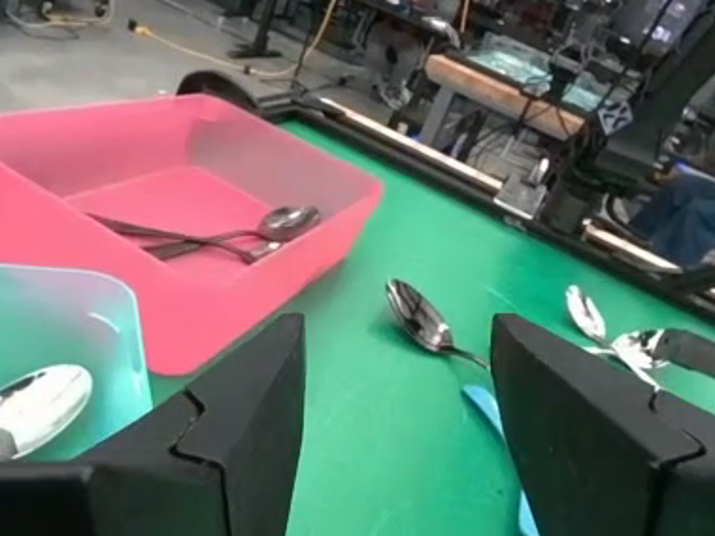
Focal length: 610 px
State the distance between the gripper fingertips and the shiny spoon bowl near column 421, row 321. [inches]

approx. 13.0 inches

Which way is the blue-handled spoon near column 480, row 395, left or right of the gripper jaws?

right

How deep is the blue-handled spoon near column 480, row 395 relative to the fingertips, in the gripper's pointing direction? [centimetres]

approx. 23.9 centimetres

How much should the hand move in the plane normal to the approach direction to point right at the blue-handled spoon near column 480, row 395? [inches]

right by 3.1 inches / down by 7.0 inches

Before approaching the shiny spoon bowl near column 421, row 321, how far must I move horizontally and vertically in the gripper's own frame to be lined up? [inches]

right by 1.8 inches / down by 5.9 inches

